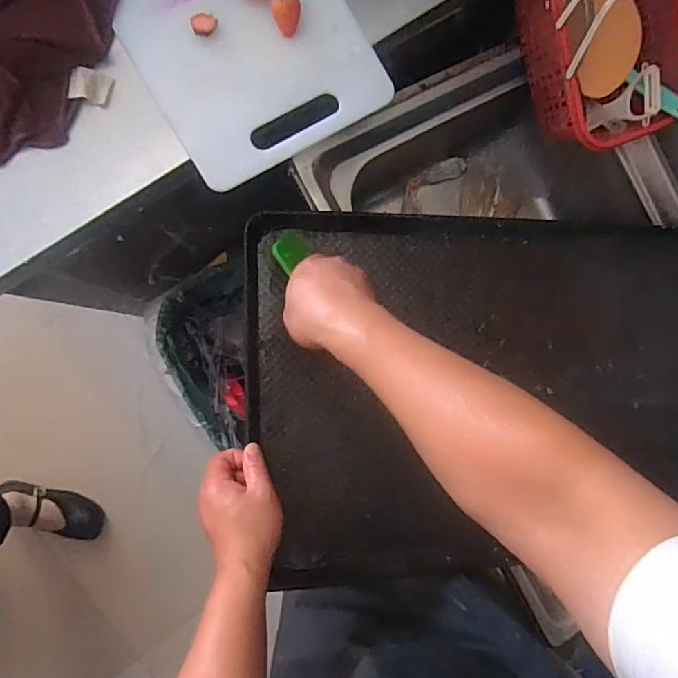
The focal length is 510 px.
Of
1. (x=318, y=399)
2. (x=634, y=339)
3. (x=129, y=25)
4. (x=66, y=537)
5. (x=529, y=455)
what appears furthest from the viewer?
(x=66, y=537)

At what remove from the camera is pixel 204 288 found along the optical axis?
2.882 ft

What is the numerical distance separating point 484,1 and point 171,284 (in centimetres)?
61.3

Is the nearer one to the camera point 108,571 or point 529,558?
point 529,558

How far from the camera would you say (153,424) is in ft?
4.36

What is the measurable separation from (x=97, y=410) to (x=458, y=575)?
1089 mm

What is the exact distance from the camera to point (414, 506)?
1.909 ft

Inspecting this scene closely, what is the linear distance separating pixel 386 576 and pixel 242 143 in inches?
19.31

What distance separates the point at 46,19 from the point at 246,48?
0.17m

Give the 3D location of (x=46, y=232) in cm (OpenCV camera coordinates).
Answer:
(-27.2, -9.9, 48.7)

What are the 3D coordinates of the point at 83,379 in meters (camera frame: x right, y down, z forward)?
(-0.659, 0.104, 1.352)

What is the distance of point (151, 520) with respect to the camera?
4.266ft

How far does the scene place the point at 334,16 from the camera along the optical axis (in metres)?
0.50

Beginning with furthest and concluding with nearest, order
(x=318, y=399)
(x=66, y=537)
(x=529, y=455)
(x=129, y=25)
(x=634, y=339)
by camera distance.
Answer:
(x=66, y=537) > (x=634, y=339) > (x=318, y=399) > (x=129, y=25) > (x=529, y=455)

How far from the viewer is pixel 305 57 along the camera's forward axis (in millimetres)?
499

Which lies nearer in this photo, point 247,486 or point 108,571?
point 247,486

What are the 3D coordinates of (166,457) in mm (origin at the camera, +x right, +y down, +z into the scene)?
(-441, 306, 1333)

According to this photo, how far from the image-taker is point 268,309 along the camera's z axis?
572 millimetres

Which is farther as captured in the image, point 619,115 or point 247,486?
point 619,115

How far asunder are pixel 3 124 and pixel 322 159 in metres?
0.31

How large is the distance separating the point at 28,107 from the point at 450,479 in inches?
18.96

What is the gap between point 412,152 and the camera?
782 mm

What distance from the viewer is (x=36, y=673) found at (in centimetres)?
121.7
